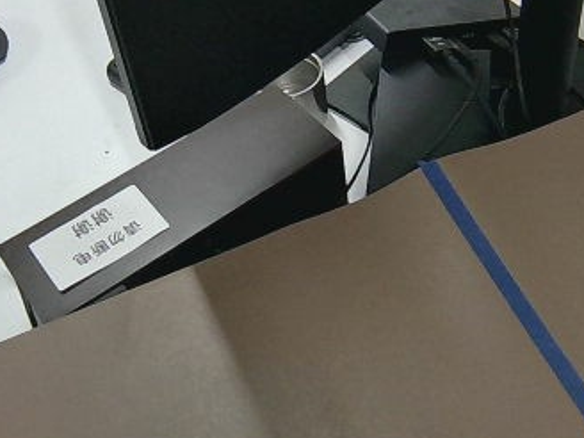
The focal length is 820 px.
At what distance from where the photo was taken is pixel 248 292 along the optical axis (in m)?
0.446

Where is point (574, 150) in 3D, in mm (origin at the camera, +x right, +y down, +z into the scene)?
(164, -40, 480)

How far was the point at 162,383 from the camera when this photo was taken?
16.43 inches

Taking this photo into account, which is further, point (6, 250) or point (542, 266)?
point (6, 250)

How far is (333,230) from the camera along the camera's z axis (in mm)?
465

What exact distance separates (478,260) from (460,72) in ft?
0.720

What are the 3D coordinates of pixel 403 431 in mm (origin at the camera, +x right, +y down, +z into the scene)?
(52, 100, 386)

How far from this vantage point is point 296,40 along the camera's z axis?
50.2cm

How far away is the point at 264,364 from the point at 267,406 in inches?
0.94

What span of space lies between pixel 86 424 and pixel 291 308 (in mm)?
119

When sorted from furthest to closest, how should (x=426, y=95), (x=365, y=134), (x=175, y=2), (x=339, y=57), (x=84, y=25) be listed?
(x=84, y=25) > (x=339, y=57) > (x=365, y=134) > (x=426, y=95) > (x=175, y=2)

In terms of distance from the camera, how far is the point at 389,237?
0.458 meters

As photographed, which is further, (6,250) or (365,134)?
(365,134)

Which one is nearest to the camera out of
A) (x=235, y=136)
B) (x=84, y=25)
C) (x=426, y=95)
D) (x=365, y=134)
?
(x=235, y=136)

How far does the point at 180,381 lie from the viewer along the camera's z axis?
0.417 meters

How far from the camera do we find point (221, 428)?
0.399 m

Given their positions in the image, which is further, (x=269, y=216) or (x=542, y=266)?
(x=269, y=216)

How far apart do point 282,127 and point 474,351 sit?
0.232 meters

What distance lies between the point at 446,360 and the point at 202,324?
0.421ft

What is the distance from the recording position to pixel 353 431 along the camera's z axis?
38.9cm

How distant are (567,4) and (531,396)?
26.9 cm

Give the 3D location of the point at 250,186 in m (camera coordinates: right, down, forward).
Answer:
(-0.028, -0.022, 0.543)

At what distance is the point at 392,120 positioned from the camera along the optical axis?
601 mm
